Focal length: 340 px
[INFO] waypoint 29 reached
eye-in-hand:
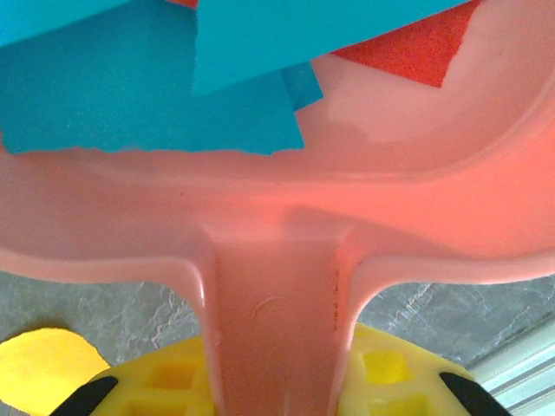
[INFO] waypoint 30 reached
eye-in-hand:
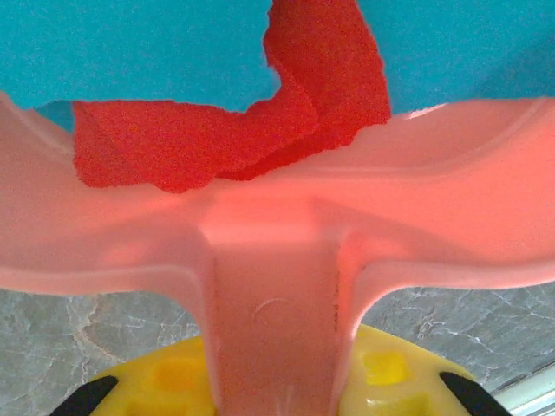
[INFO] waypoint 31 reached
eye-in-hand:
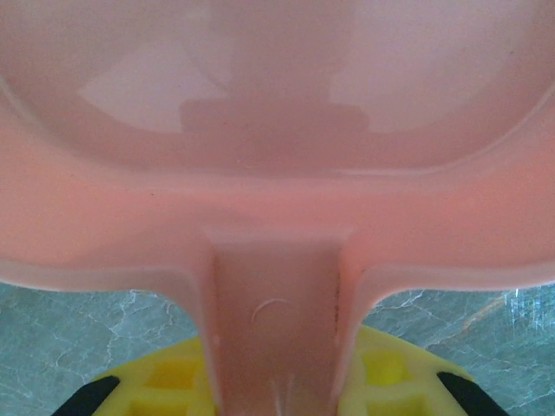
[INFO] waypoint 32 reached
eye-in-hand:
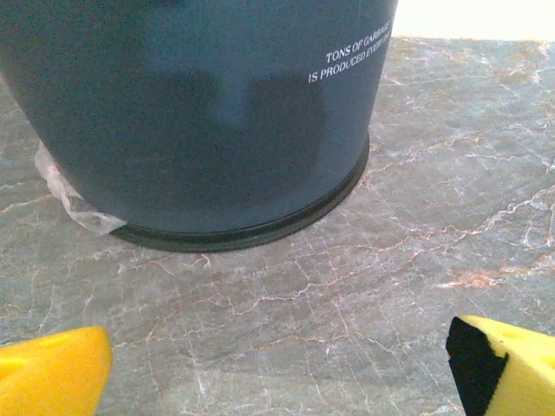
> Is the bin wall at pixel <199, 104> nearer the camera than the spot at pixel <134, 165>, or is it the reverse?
the bin wall at pixel <199, 104>
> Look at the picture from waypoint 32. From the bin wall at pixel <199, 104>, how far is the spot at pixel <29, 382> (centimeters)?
about 10.0 centimetres
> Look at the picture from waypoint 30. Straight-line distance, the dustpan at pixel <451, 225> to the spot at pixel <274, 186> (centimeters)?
about 3.7 centimetres
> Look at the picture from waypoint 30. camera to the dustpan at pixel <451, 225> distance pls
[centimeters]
about 6.8 centimetres
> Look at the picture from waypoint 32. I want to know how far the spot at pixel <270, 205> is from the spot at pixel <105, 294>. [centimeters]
about 9.9 centimetres
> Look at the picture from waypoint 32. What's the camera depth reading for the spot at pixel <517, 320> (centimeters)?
about 17.1 centimetres
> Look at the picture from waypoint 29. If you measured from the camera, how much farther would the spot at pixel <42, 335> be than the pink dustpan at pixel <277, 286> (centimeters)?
about 8.1 centimetres
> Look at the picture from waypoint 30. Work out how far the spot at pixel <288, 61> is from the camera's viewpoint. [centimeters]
about 6.1 centimetres
